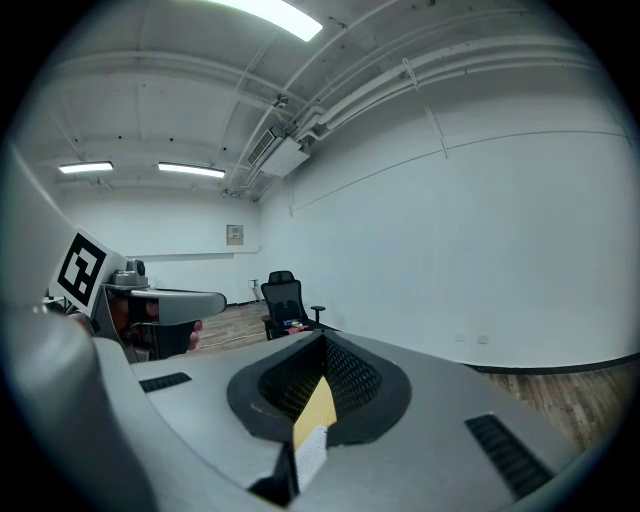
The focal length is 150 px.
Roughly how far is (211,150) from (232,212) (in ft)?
5.644

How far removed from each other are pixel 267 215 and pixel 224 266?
174.0 centimetres

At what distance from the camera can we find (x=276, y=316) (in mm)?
1672

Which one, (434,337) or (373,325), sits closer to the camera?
(434,337)

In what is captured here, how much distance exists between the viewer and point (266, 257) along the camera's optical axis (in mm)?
3801

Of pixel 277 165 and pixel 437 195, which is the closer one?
pixel 437 195

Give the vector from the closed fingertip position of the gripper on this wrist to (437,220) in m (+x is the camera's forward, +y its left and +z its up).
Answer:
(1.075, -1.069, 0.408)

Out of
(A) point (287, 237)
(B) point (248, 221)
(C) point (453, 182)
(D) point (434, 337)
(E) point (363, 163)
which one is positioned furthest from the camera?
(B) point (248, 221)

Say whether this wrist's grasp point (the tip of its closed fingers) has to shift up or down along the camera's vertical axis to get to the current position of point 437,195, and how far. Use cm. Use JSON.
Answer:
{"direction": "up", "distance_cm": 64.7}

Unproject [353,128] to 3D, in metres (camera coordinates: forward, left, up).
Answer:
(1.758, -0.444, 1.877)

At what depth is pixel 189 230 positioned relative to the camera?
2916 millimetres

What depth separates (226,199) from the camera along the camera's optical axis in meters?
3.508

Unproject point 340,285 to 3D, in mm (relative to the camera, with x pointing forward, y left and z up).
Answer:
(2069, -248, -373)

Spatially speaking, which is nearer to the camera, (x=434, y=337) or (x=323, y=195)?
(x=434, y=337)

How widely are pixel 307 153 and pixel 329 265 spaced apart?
1.824m

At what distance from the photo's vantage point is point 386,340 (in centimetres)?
158.4

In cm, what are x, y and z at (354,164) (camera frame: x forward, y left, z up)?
(180.5, -42.5, 125.9)

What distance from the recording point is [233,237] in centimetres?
366.6

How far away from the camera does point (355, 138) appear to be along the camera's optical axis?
1752mm

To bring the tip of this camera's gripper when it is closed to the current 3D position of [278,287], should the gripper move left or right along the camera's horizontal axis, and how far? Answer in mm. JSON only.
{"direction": "left", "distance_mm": 555}

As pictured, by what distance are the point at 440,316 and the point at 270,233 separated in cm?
361.3

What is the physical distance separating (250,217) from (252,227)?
0.293 metres

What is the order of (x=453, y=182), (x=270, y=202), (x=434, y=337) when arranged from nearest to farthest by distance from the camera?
(x=453, y=182) < (x=434, y=337) < (x=270, y=202)

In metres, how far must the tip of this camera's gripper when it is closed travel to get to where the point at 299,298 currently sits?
1.865

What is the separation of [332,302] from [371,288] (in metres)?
0.703

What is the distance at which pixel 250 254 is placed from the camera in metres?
3.996

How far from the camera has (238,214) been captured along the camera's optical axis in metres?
3.748
